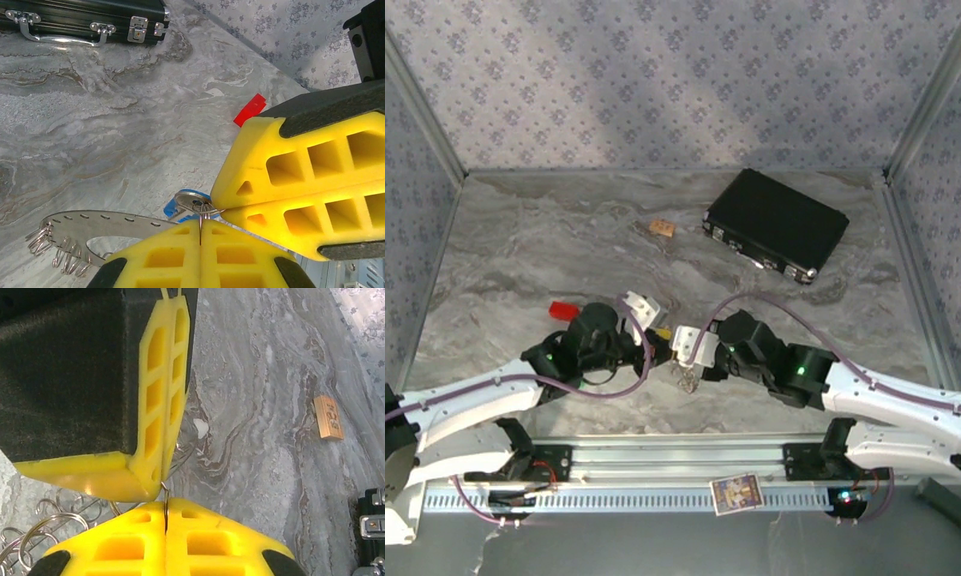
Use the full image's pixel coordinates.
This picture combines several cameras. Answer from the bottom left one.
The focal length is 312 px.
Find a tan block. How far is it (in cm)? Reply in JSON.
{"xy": [328, 416], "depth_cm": 41.8}
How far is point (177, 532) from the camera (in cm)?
7.1
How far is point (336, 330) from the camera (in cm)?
56.2
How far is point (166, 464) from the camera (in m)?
0.100
